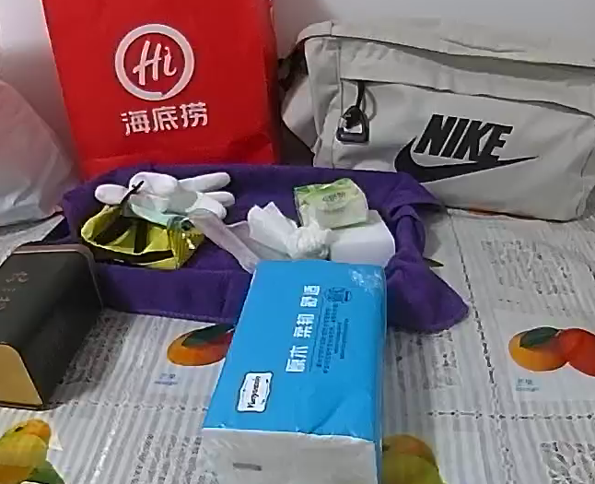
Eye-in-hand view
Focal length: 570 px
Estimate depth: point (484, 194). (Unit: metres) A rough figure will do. around 0.55 m
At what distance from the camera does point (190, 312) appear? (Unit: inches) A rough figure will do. around 17 in
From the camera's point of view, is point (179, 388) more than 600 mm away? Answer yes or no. no
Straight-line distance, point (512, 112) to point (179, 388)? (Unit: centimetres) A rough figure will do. around 40 cm
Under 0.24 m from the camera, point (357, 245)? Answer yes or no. no
